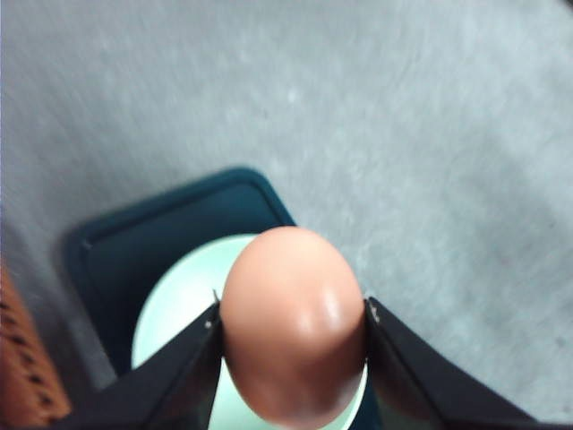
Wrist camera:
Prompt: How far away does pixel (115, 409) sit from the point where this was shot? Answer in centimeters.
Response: 7.3 cm.

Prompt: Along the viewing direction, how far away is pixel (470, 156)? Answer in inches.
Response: 17.7 in.

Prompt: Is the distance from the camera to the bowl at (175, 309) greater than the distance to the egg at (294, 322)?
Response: Yep.

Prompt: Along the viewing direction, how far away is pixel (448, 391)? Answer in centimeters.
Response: 7.8 cm.

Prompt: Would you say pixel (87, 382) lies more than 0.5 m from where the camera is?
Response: Nope.

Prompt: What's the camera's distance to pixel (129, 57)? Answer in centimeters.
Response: 37.2 cm.

